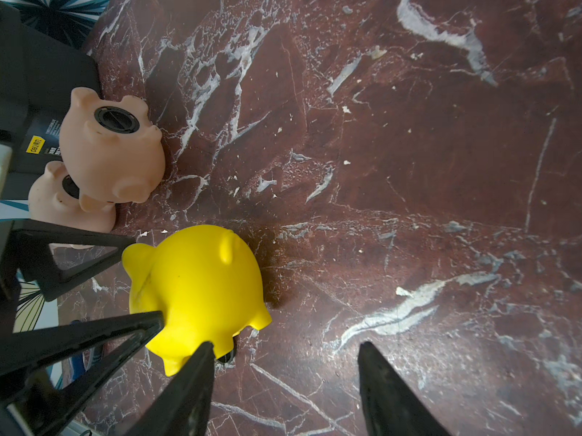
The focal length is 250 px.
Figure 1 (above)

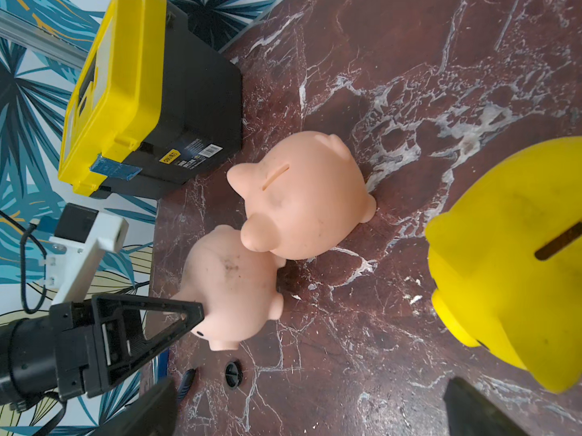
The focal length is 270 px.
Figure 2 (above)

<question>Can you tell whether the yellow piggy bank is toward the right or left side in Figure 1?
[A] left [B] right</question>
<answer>A</answer>
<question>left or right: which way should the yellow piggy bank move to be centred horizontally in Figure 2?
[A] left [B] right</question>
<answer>A</answer>
